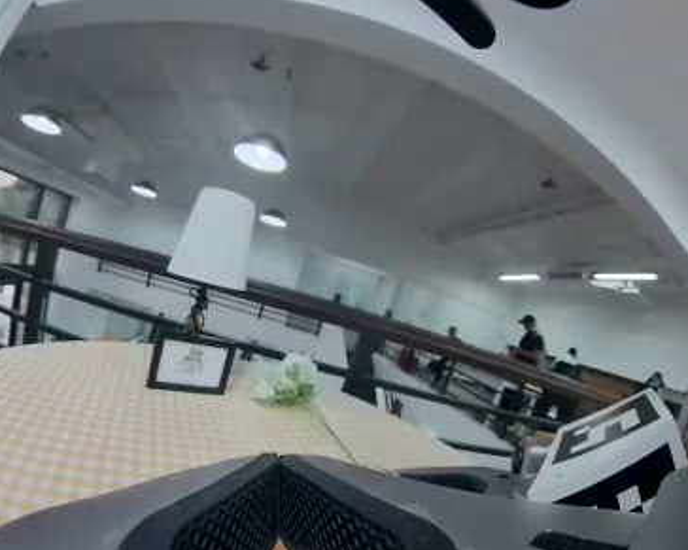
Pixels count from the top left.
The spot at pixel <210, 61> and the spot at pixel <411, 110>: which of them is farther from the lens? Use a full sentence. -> Of the spot at pixel <210, 61> and the spot at pixel <411, 110>, the more remote from the camera is the spot at pixel <411, 110>.
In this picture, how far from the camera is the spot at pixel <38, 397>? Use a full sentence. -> Looking through the camera, the spot at pixel <38, 397> is about 0.209 meters away.
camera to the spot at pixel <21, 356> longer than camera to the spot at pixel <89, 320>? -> no
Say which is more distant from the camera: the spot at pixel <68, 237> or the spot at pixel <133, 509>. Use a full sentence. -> Checking the spot at pixel <68, 237> against the spot at pixel <133, 509>, the farther from the camera turns out to be the spot at pixel <68, 237>.
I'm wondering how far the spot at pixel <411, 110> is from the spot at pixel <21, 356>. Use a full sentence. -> A string stretched from the spot at pixel <21, 356> to the spot at pixel <411, 110> would measure 3.512 meters.
